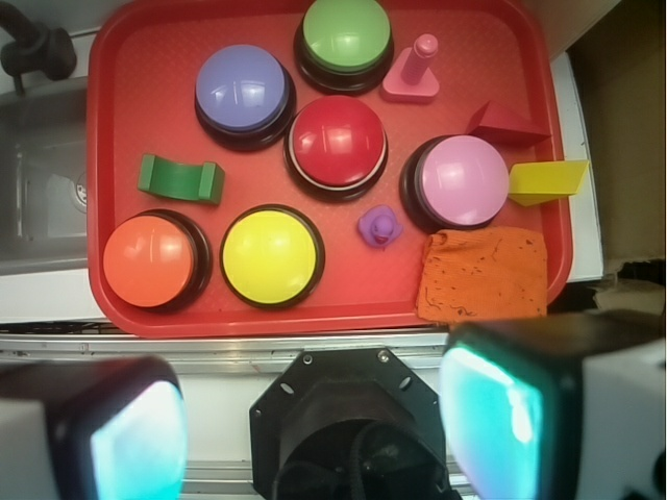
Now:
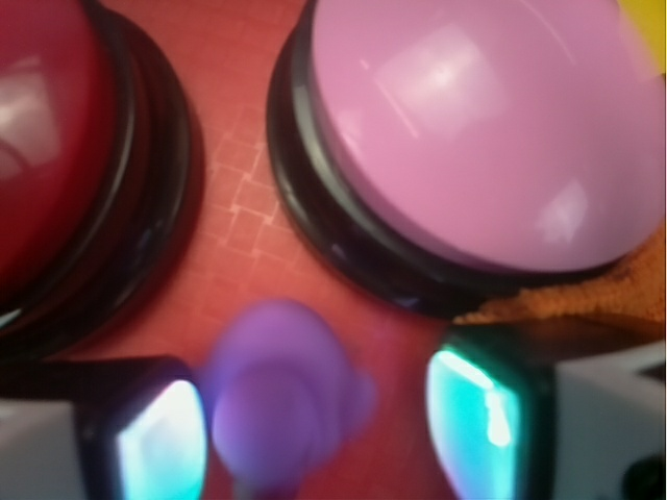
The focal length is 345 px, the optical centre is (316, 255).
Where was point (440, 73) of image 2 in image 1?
[445, 178]
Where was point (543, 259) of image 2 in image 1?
[448, 218]
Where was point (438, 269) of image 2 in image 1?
[429, 214]
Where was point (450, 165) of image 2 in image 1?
[439, 195]
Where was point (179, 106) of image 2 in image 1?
[387, 154]
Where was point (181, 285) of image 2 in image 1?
[366, 197]
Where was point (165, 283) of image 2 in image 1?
[362, 195]
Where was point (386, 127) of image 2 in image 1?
[430, 184]
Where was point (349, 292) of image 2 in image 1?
[406, 217]
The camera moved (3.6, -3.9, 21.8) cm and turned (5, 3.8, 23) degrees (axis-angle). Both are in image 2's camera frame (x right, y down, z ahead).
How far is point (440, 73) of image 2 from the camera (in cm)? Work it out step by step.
Same point in image 1: (445, 178)
Lens distortion: small
Corrected for the turn = (445, 178) rotated by (-5, -3.8, -23) degrees = (385, 172)
Parallax in y = 172 - 73 = 99 px
Pixels from centre = 172 - 255 = -83 px
Depth = (focal length * move down - pixels from centre * move ahead) / parallax = (345 * (-3.9) - (-83) * 21.8) / 99 = (-1345.5 - (-1809.4)) / 99 = 463.9 / 99 = 4.7 cm
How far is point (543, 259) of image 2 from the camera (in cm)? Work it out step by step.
Same point in image 1: (448, 218)
Lens distortion: too large to triangulate
Depth by eye ≈ 4.7 cm
